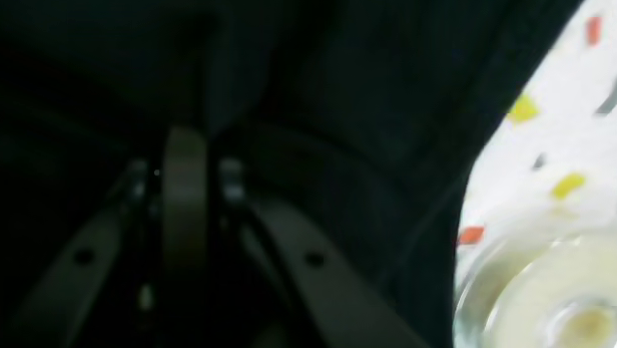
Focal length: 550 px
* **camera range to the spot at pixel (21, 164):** 14.9 cm
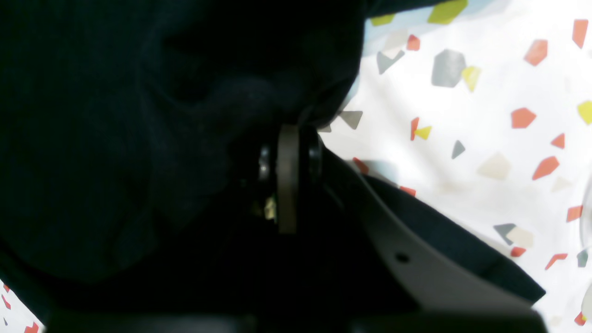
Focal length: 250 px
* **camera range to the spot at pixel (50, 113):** 12.0 cm
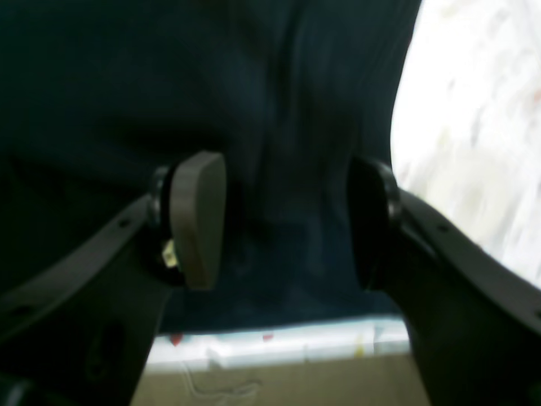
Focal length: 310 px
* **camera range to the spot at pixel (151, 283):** 8.8 cm
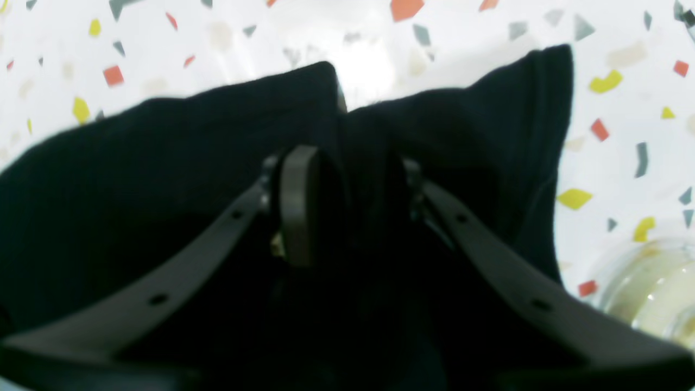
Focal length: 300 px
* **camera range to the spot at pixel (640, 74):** 12.1 cm
